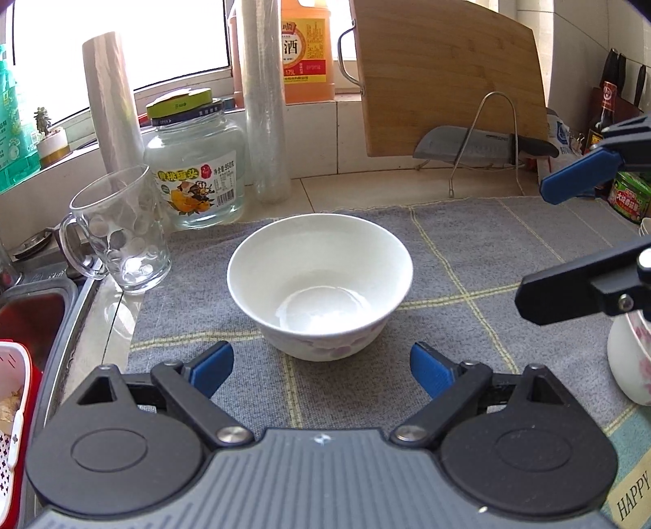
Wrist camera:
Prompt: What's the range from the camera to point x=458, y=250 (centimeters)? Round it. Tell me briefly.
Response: 28 cm.

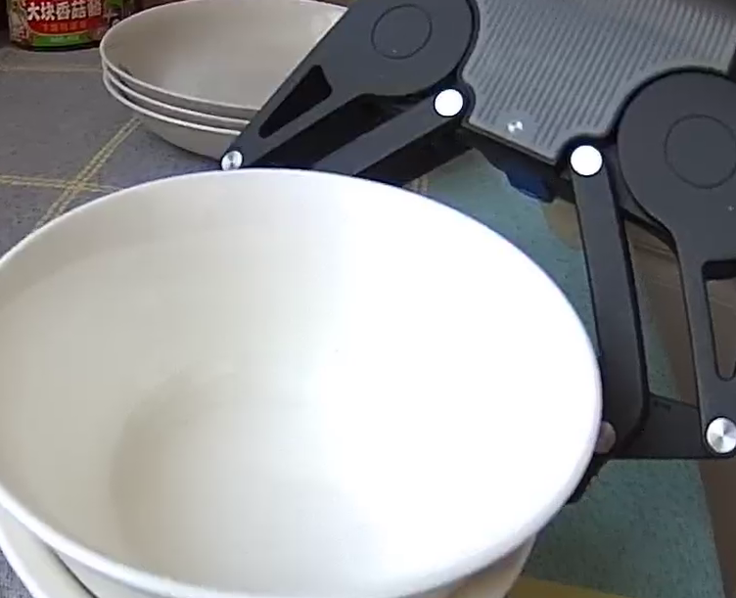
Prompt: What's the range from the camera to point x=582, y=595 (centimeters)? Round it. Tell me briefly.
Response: 20 cm.

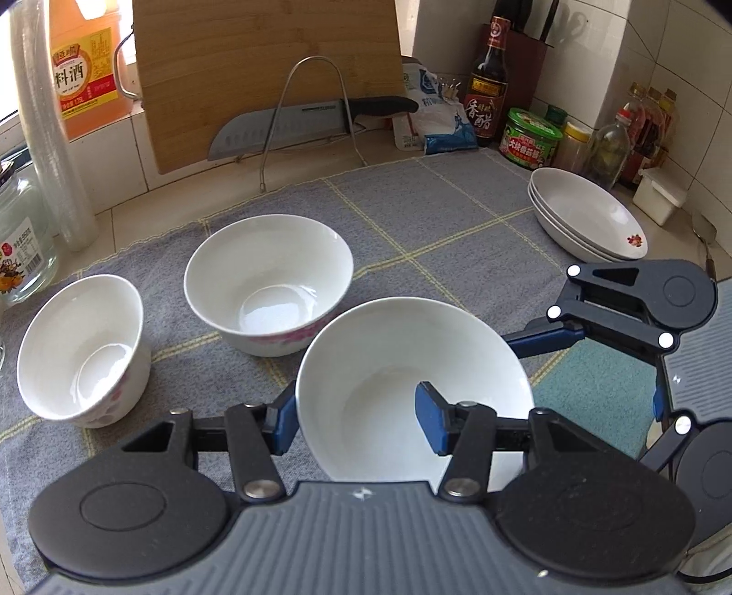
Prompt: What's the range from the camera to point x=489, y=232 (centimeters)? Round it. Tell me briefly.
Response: 35 cm.

